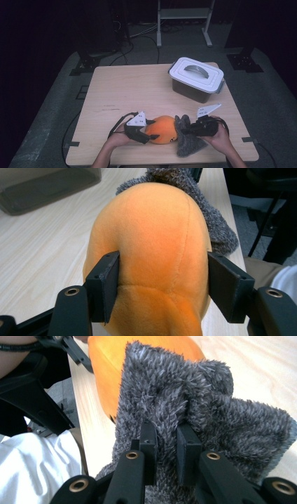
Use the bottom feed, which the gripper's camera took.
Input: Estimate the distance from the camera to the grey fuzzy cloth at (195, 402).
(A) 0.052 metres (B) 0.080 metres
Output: (B) 0.080 metres
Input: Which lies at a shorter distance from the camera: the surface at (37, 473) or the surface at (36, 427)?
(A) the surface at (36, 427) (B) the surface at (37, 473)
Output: (B) the surface at (37, 473)
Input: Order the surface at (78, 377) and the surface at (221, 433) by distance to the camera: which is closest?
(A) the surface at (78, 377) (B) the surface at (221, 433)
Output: (B) the surface at (221, 433)
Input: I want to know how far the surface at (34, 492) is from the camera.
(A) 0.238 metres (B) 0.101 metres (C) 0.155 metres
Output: (A) 0.238 metres
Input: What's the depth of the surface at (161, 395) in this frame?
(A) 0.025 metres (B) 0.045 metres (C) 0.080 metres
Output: (C) 0.080 metres
